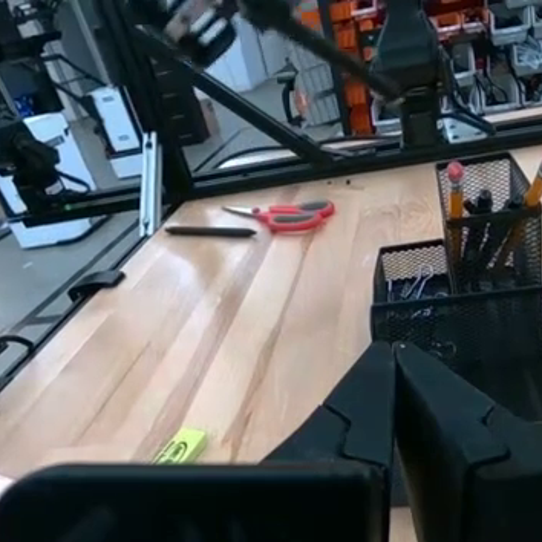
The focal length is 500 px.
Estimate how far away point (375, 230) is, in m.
0.525
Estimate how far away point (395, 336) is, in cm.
30.4
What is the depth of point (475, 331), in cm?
29.9
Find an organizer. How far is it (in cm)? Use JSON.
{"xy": [483, 273], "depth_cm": 30.3}
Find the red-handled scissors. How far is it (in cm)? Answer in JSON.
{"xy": [299, 216], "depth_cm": 57.5}
